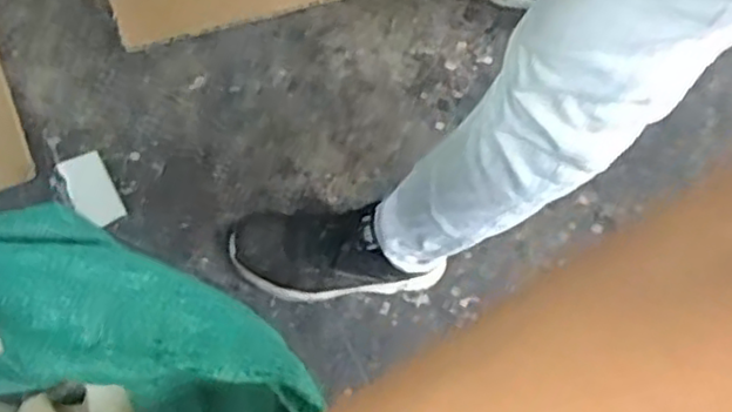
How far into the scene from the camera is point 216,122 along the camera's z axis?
1091 millimetres

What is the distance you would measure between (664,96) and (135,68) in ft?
2.358

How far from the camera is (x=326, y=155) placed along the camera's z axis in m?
1.114

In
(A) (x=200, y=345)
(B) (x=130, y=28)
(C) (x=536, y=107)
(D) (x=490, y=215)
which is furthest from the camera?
(B) (x=130, y=28)

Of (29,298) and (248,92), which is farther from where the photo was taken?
(248,92)

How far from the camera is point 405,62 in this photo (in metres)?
1.227

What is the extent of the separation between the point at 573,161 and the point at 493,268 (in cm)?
40.6

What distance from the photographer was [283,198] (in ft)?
3.461

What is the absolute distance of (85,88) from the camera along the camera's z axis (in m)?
1.050

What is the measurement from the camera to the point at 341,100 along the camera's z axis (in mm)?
1157

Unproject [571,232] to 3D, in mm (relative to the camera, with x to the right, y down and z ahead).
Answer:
(277, 44, 1180)

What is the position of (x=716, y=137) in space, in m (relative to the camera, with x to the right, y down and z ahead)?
(0.516, -0.097, 1.356)

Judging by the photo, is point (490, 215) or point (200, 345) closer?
point (200, 345)

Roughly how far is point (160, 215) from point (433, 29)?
1.779ft

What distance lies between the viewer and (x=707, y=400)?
0.248 m

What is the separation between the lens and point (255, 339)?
417 millimetres

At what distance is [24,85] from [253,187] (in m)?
0.372

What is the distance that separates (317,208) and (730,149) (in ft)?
2.236

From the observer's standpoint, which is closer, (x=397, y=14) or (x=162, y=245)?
(x=162, y=245)

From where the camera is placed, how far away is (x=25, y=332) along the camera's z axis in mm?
437

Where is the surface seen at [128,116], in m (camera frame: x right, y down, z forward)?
(-0.346, -0.133, 1.051)

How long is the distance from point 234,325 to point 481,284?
0.694 metres

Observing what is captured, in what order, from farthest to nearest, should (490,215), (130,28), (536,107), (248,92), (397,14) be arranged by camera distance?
(397,14), (248,92), (130,28), (490,215), (536,107)
